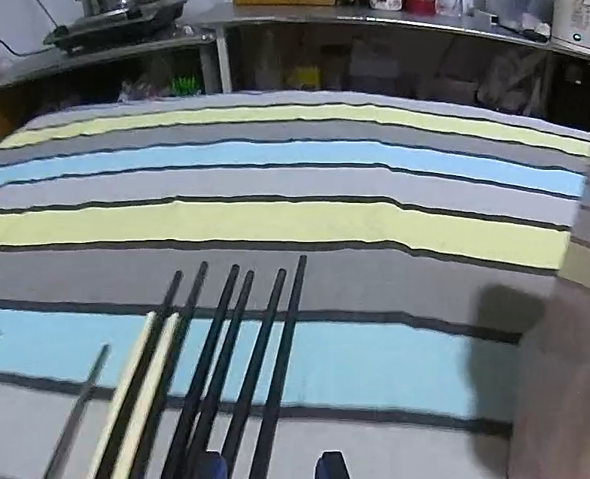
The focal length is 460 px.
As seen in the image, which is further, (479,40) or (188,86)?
(479,40)

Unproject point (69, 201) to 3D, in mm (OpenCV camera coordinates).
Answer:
(-166, -36, 318)

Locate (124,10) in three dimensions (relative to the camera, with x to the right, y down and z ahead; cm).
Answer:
(-43.4, -65.0, 109.0)

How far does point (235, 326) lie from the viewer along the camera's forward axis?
20.1 centimetres

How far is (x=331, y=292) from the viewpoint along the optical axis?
21.7cm

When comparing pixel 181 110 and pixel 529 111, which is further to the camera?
pixel 529 111

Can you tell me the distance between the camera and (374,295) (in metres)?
0.214

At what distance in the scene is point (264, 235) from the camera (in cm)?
25.8

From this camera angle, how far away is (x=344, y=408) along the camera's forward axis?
162mm

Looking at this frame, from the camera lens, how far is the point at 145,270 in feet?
0.785

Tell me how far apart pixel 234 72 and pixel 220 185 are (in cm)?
98.3

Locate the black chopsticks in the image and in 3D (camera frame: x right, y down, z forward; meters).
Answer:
(261, 358), at (-0.014, 0.048, 0.184)

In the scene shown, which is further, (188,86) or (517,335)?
(188,86)

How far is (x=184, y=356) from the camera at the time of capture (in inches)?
7.36

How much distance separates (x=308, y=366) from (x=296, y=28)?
1347 mm

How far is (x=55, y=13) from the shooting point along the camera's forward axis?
1375mm

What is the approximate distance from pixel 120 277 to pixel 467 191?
227mm

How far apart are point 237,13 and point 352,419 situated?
1230 mm
